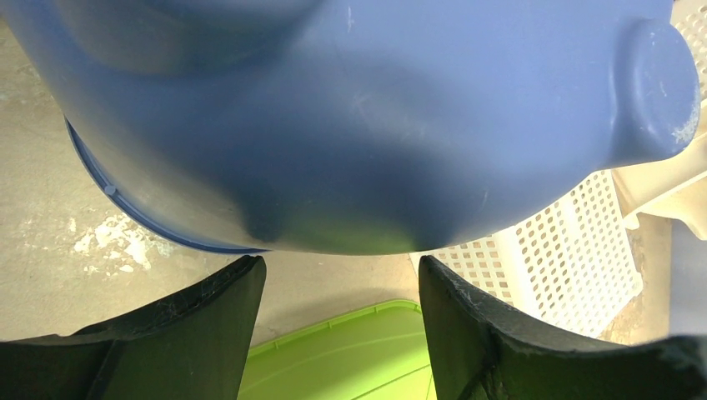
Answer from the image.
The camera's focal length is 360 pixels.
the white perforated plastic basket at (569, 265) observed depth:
14.1 inches
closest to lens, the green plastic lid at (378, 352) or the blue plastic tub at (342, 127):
The blue plastic tub
